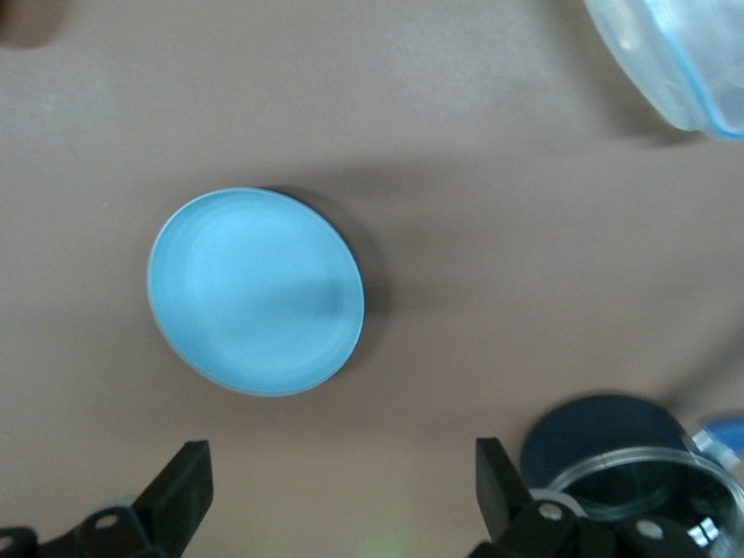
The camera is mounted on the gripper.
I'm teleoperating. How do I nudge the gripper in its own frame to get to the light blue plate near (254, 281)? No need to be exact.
Move 4 inches left, 1 inch up and 11 inches forward.
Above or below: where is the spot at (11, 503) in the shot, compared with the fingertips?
In the shot, the spot at (11, 503) is below the fingertips.
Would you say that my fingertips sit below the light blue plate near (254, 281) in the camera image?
Yes.
